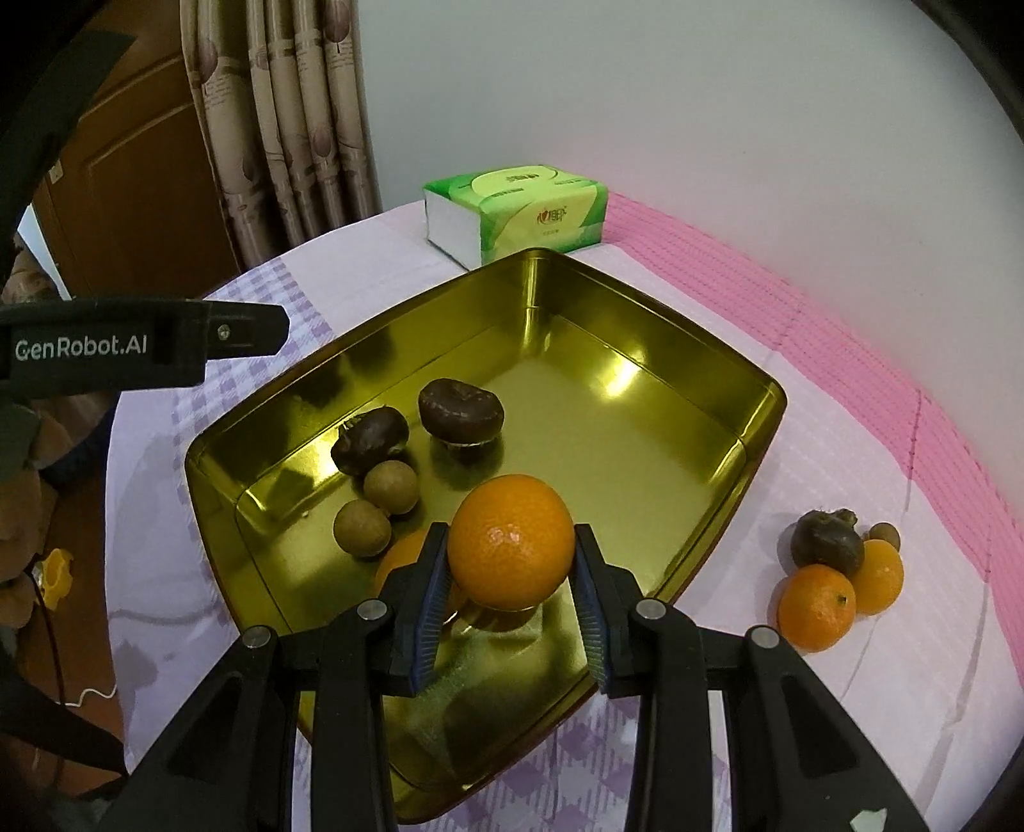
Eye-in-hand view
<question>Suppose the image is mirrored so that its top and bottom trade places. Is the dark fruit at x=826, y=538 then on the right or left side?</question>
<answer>Right.</answer>
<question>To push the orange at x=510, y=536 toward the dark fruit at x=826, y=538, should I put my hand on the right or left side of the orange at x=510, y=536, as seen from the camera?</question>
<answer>Left.</answer>
